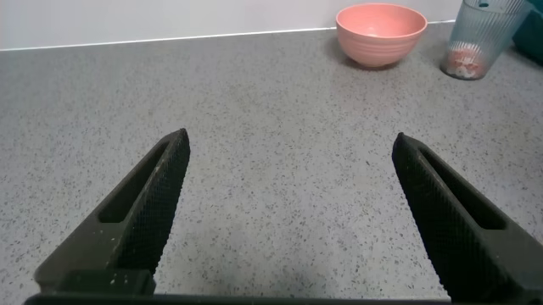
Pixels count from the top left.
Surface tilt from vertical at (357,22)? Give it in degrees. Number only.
33

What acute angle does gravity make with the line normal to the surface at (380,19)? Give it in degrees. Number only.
54

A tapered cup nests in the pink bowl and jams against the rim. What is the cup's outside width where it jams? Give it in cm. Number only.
13.0

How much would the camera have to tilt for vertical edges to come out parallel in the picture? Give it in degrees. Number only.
46

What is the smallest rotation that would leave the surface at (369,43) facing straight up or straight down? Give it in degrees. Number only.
76

